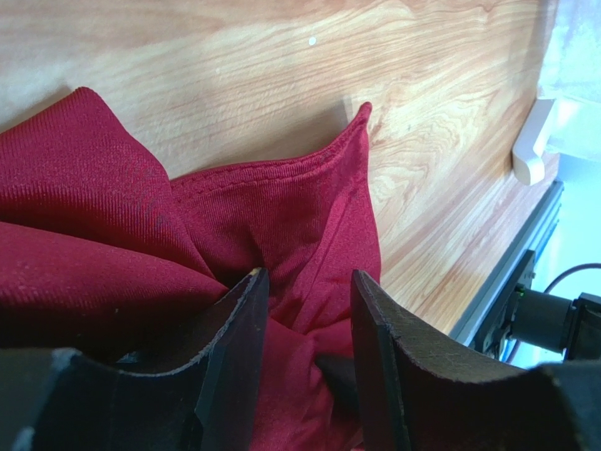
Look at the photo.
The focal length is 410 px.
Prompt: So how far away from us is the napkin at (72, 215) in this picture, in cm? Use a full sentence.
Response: Relative to the camera, the napkin at (72, 215) sits at a depth of 9.7cm.

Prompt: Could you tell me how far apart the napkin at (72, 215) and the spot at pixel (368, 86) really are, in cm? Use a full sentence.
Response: The distance separating the napkin at (72, 215) and the spot at pixel (368, 86) is roughly 13.7cm.

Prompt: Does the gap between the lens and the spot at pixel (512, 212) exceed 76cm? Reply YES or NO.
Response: NO

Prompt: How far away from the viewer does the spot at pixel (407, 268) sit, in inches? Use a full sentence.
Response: The spot at pixel (407, 268) is at a depth of 10.1in.

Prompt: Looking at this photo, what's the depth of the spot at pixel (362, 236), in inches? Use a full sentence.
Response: Relative to the camera, the spot at pixel (362, 236) sits at a depth of 7.7in.

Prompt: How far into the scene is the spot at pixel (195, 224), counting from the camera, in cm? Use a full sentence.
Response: The distance from the camera to the spot at pixel (195, 224) is 12.6cm.

